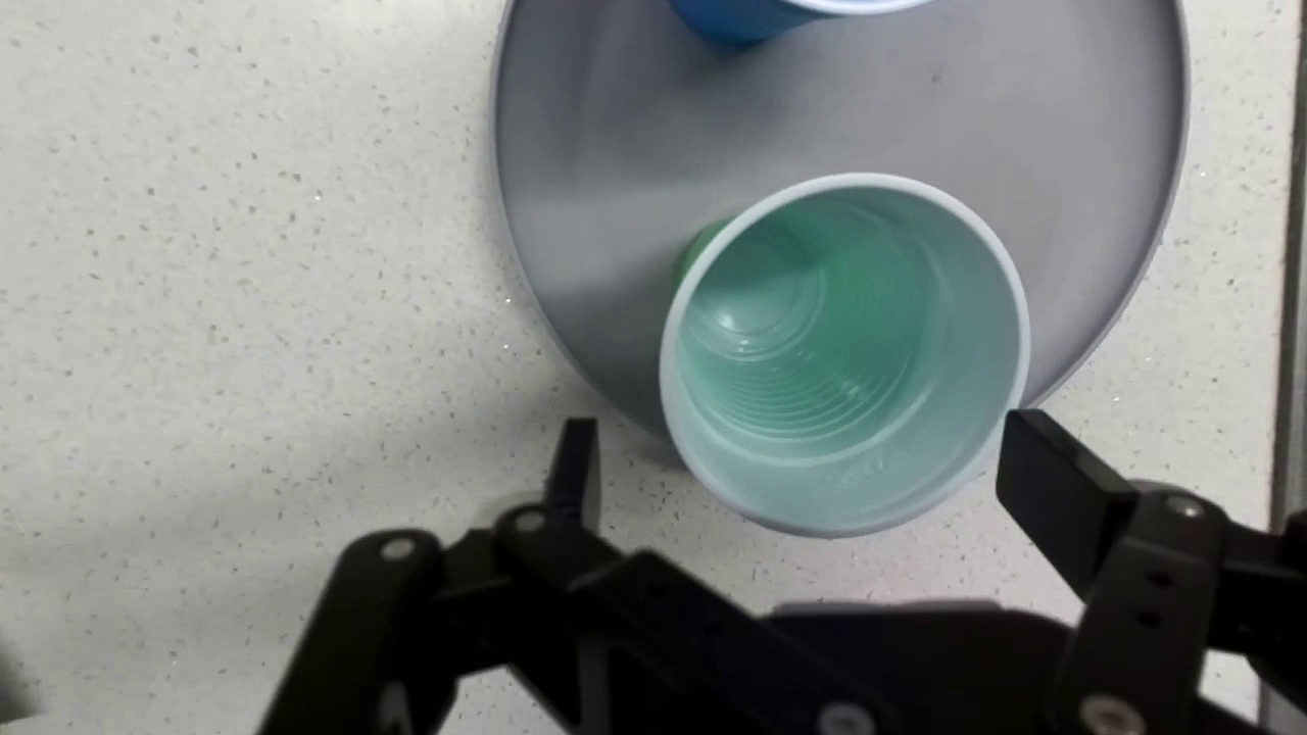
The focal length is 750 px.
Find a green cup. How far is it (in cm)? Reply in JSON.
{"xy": [845, 355], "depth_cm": 26.6}
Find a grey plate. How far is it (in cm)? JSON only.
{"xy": [996, 98], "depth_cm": 29.0}
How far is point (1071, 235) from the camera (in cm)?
30.3
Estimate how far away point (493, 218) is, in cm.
28.2
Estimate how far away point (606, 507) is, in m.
0.314
